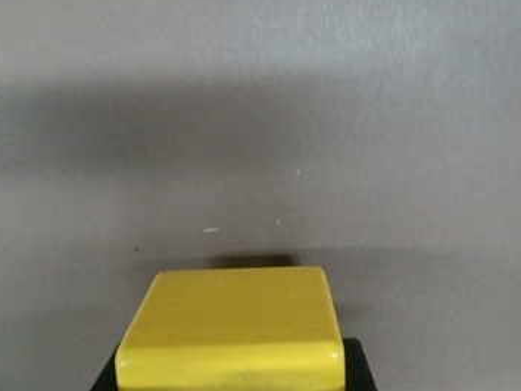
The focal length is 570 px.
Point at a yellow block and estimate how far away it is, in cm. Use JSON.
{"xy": [233, 366], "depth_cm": 13.1}
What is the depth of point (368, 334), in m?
0.20
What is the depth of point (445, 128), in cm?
18.7
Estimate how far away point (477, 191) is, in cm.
19.1
